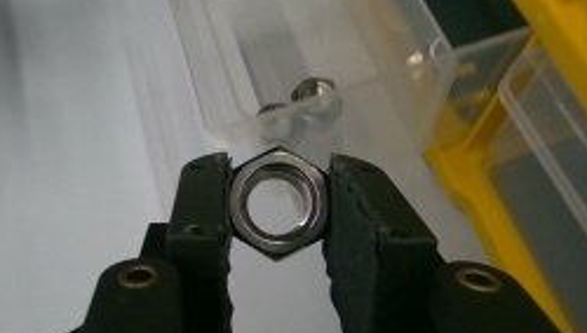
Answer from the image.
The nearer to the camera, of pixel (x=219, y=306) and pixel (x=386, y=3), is pixel (x=219, y=306).
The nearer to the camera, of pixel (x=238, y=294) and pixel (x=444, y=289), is pixel (x=444, y=289).
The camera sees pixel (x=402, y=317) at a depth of 7.9 cm.
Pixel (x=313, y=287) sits 23.8 cm from the camera.
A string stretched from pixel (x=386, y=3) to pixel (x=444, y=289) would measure 16.6 cm.
